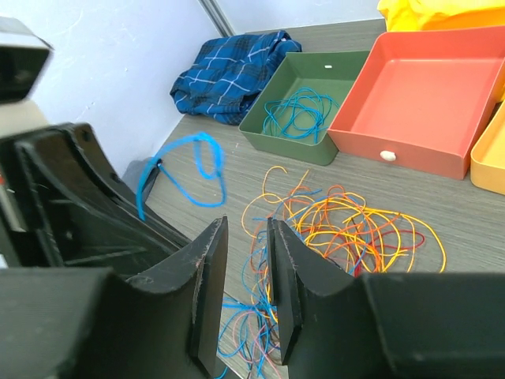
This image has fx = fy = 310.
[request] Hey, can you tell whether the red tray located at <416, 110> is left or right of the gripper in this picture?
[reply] right
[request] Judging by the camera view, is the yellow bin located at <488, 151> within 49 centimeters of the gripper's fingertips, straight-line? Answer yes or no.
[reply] yes
